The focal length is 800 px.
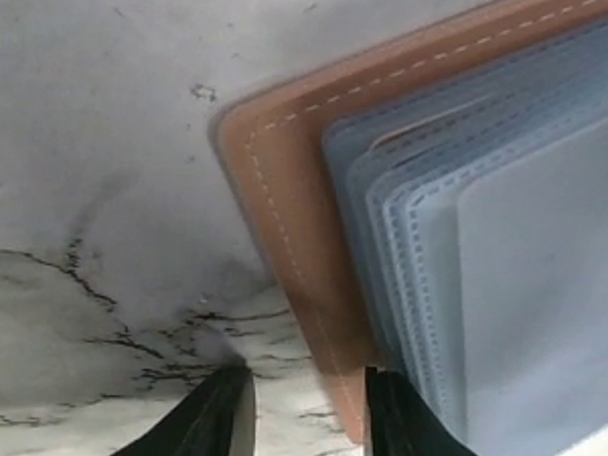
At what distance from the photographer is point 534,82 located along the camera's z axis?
0.11 metres

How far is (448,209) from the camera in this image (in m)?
0.10

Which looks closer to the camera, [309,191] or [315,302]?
[309,191]

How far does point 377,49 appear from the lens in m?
0.10

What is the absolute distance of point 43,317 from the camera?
11.9 cm

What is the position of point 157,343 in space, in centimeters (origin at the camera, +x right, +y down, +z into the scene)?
(-2.4, 1.9, 13.3)

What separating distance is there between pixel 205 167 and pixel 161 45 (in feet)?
0.07

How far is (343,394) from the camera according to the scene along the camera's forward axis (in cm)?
16.3

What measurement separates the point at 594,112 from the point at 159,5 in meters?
0.06

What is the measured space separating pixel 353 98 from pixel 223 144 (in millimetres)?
18

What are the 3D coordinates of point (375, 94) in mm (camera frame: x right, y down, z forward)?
(10, -18, 108)

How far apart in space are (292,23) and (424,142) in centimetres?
2.2

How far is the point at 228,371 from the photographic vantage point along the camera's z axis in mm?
140

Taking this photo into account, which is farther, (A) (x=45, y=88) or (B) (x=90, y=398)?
(B) (x=90, y=398)

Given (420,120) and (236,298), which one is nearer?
(420,120)

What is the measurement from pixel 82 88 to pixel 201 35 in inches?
0.59

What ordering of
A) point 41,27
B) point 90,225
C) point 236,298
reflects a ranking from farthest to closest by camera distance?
1. point 236,298
2. point 90,225
3. point 41,27

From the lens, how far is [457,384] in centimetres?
12.8

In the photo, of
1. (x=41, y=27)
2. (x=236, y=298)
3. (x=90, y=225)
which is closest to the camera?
(x=41, y=27)

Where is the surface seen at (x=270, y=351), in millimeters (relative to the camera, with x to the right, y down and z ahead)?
(-6, 23, 146)

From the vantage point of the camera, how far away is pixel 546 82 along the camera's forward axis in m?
0.11

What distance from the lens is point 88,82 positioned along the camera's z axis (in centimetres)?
9.3

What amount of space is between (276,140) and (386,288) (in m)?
0.03
